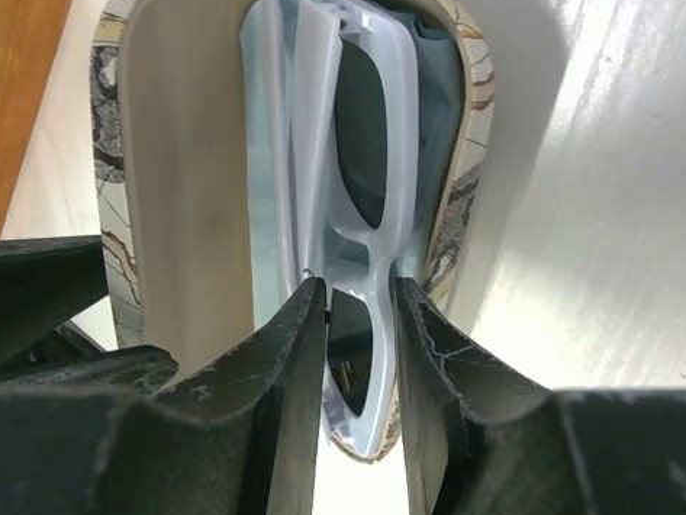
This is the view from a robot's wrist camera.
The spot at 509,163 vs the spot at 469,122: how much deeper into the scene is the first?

30mm

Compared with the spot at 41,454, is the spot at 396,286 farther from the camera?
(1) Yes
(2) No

(1)

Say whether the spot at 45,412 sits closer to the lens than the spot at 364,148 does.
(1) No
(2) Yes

(2)

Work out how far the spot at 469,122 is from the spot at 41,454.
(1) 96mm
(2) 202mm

(1)

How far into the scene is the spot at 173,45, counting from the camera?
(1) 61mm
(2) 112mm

(2)

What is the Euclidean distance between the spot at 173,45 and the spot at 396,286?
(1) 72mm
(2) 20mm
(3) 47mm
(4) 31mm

(1)

